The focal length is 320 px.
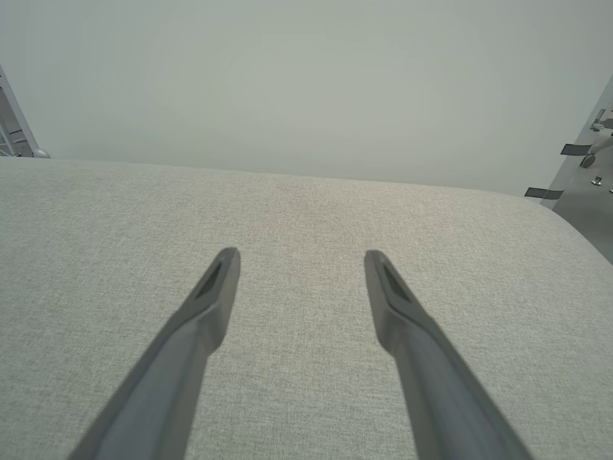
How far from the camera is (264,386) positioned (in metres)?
0.21

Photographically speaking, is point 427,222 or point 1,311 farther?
point 427,222

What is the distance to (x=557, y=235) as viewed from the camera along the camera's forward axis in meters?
0.40

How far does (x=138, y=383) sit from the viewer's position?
60 mm

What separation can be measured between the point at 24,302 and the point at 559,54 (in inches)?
29.23

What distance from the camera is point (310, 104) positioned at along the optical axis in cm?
58.5

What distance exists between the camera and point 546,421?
20.8 cm

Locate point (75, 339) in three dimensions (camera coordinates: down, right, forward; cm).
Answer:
(8.3, -17.5, 22.4)

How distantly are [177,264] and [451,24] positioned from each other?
52.1cm

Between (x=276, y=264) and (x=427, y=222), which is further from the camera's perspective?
(x=427, y=222)

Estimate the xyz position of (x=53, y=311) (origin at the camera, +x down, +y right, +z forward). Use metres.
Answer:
(0.067, -0.207, 0.241)

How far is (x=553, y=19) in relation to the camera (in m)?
0.45

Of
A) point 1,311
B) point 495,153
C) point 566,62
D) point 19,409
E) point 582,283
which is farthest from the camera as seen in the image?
point 495,153

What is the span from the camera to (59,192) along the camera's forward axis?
37.8 centimetres

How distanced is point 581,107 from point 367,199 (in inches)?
16.45

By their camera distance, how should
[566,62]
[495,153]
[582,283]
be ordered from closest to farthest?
[582,283] → [566,62] → [495,153]

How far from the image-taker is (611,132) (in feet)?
4.12

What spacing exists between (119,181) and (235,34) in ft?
1.06

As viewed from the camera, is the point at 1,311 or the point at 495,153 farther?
the point at 495,153

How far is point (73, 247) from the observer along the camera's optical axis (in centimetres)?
29.8

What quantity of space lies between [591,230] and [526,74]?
0.90m

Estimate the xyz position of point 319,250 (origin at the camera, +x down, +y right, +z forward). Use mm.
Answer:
(22, 13, 321)

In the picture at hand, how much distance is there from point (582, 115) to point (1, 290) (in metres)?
0.81
